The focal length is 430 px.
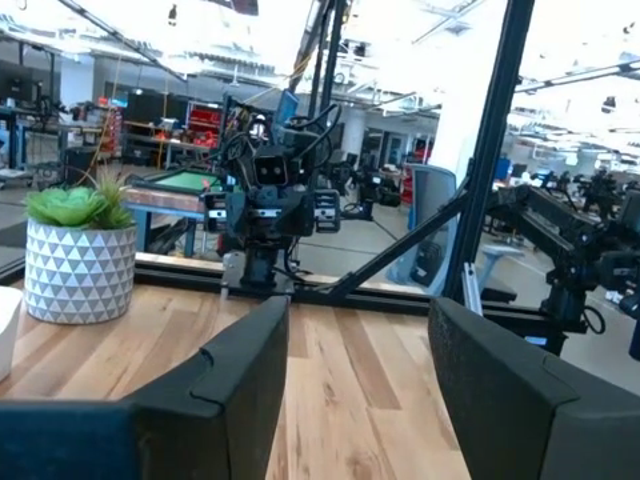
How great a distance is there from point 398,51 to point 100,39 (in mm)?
3197

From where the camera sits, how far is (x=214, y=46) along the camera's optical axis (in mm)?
4480

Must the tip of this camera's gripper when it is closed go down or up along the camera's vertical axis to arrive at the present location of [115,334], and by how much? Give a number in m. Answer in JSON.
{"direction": "down", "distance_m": 0.101}

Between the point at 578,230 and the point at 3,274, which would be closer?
the point at 3,274

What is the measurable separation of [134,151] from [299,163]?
4691mm

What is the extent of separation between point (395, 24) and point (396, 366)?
15.304 ft

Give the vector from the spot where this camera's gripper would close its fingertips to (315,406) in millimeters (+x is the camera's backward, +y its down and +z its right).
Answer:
(-362, 162, -17)

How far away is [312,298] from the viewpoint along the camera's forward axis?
2.559 ft

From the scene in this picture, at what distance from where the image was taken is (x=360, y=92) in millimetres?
4733

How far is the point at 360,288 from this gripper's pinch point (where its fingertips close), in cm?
73.2

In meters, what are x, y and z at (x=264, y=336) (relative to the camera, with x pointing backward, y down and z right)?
(-0.081, 0.018, -0.010)

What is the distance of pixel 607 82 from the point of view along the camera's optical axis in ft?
14.95

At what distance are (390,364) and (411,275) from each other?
73.01 inches

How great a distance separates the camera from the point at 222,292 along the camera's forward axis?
0.75 m

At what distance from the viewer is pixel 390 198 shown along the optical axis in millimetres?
4189

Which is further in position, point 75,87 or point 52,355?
point 75,87

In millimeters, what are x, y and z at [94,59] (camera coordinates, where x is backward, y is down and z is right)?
(-4717, -1964, -2456)

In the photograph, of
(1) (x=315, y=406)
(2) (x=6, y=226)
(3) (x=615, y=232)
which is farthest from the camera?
(2) (x=6, y=226)

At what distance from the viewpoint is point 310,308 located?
758 mm

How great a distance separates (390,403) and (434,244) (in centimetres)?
188.6

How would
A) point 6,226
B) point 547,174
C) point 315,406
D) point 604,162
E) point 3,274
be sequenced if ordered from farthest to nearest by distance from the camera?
point 604,162
point 547,174
point 6,226
point 3,274
point 315,406

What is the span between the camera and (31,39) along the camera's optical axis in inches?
185.98

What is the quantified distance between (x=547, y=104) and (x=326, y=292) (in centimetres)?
492.9

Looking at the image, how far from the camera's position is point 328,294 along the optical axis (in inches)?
30.76

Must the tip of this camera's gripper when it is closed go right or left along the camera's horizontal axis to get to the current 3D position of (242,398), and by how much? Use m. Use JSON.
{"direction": "left", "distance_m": 0.023}

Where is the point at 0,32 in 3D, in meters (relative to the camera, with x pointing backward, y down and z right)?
(-4.741, -2.261, -3.482)

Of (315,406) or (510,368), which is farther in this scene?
(315,406)
